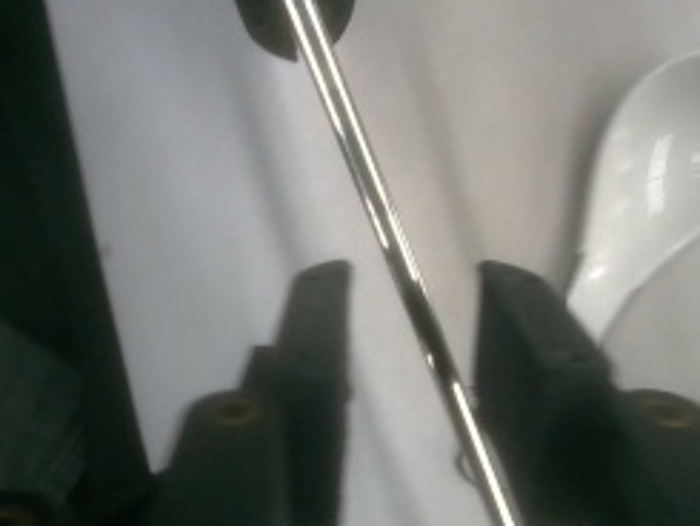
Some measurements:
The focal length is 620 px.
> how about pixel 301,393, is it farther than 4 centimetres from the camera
Yes.
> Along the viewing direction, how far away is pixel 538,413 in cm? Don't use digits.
Seven centimetres.
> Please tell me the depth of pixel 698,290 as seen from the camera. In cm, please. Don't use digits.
Eighteen centimetres.
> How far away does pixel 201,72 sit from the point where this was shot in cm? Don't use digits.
Eighteen centimetres.
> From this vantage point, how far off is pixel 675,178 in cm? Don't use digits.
Seventeen centimetres.
